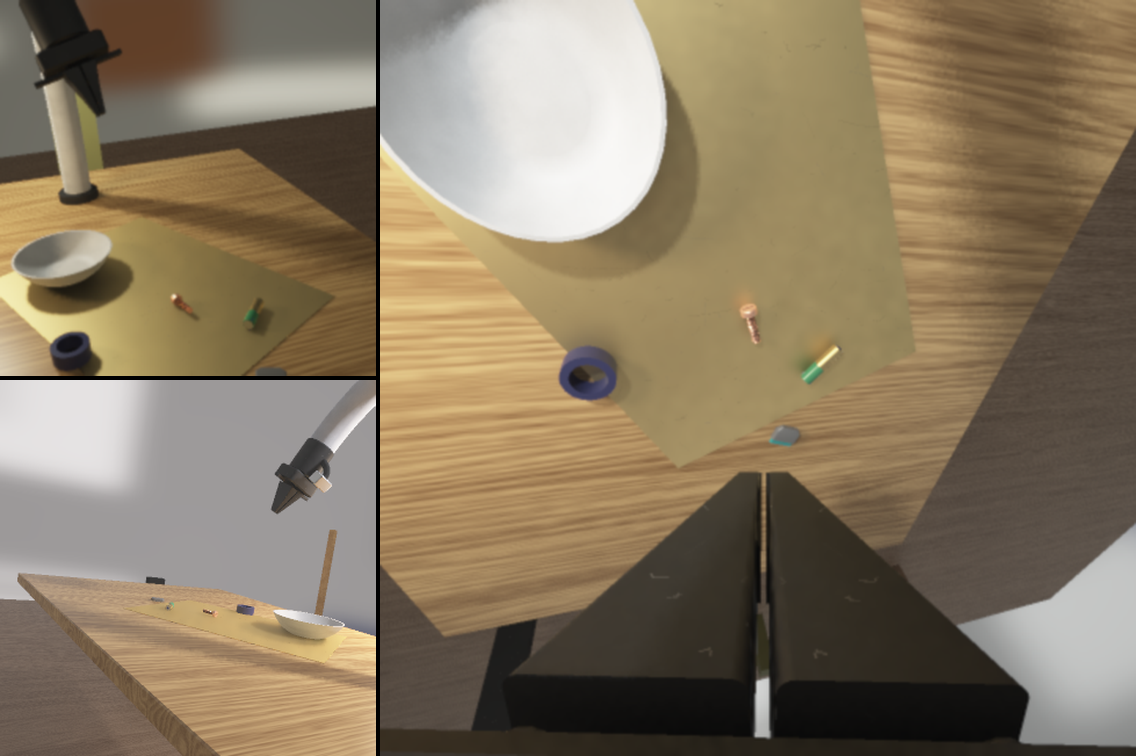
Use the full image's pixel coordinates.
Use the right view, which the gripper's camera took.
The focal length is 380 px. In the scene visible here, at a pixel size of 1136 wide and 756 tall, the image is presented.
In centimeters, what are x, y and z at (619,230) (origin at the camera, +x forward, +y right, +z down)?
(29.3, -10.5, -11.2)

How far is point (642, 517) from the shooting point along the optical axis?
0.502 m

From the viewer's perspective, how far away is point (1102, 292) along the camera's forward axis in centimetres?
175.7

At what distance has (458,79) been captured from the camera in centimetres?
22.1

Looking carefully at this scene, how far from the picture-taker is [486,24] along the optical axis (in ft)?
0.695

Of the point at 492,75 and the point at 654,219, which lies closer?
the point at 492,75

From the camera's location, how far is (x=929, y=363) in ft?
1.524

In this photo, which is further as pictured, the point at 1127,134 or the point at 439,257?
the point at 1127,134

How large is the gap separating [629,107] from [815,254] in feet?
0.584

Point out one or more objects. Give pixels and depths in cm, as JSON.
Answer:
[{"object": "battery", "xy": [822, 364], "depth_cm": 40.6}, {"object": "bowl", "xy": [510, 104], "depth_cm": 23.3}, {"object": "plug", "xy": [784, 435], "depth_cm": 46.4}, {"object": "bolt", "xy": [750, 320], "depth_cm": 35.5}]

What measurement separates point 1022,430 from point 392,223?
9.081 feet

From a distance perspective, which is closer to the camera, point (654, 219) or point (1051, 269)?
point (654, 219)

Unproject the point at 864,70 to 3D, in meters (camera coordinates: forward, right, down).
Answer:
(0.271, 0.076, -0.218)

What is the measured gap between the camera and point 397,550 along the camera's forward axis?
430mm

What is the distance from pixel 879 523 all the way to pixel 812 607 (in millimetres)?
705

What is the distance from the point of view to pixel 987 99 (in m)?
0.304

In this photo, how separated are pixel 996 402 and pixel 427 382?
2340 mm

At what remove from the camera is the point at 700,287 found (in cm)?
33.6
